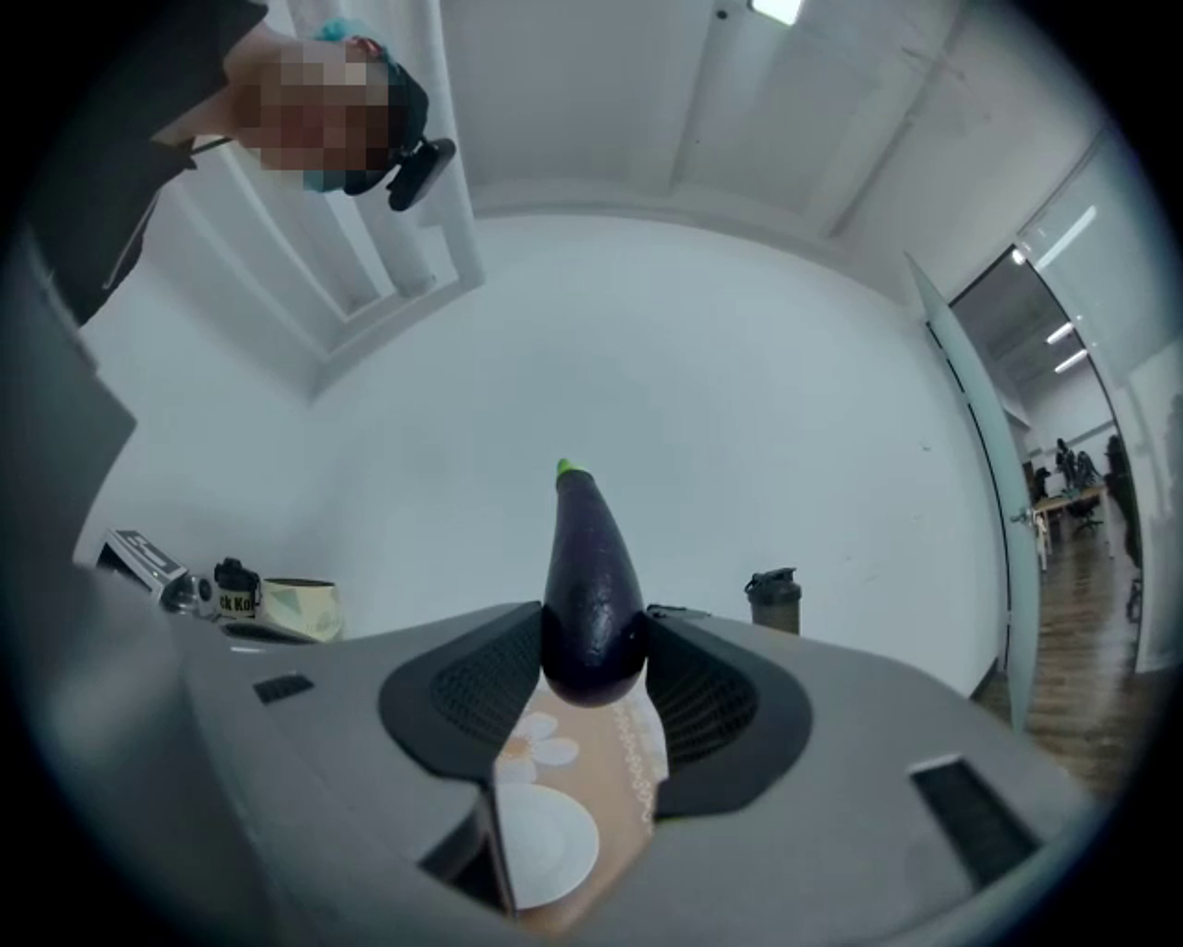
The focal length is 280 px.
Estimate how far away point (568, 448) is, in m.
0.650
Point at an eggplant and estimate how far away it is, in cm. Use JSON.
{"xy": [594, 613], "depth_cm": 10.3}
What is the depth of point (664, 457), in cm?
66.1
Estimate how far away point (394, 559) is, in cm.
53.9
